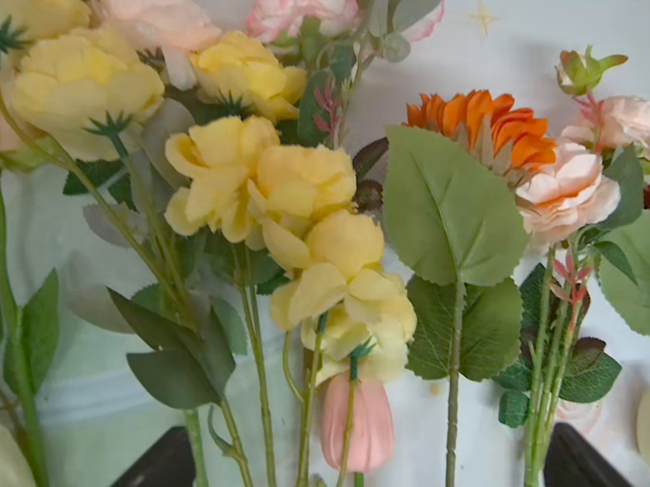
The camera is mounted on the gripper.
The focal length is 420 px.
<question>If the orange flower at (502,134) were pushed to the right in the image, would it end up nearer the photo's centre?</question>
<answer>No.</answer>
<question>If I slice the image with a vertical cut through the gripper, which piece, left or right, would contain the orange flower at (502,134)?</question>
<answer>Right.</answer>
